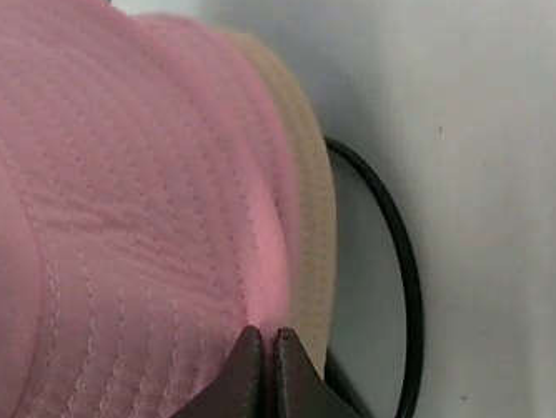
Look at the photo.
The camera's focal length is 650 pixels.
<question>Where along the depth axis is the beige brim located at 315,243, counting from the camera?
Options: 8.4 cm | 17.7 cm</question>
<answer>17.7 cm</answer>
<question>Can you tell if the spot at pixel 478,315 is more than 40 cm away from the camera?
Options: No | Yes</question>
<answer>No</answer>
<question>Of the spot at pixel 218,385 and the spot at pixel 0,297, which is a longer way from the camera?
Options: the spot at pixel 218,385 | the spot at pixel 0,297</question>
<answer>the spot at pixel 0,297</answer>
